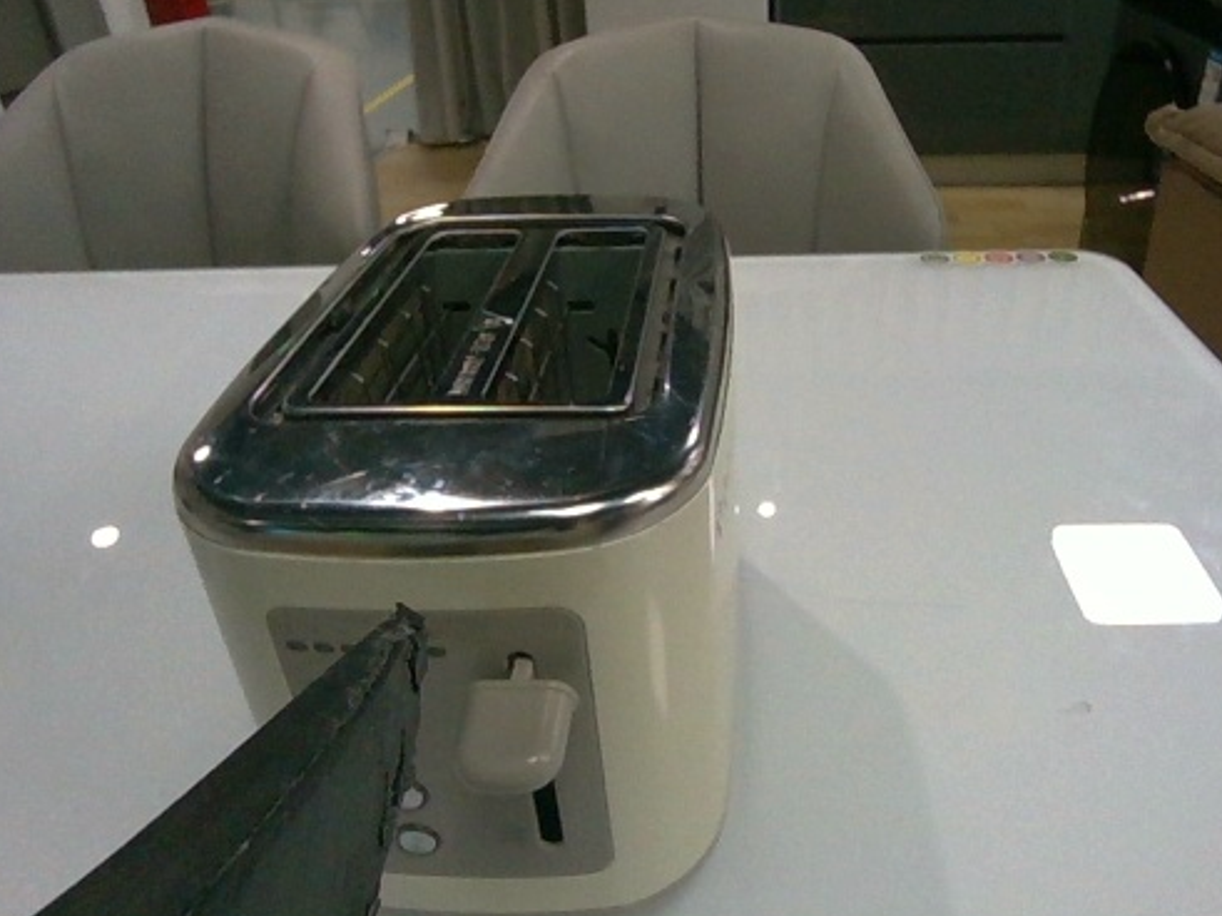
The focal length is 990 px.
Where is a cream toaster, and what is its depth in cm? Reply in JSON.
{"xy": [469, 541], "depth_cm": 24.2}
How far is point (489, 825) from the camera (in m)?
0.289
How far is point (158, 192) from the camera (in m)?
1.062
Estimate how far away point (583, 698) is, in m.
0.268
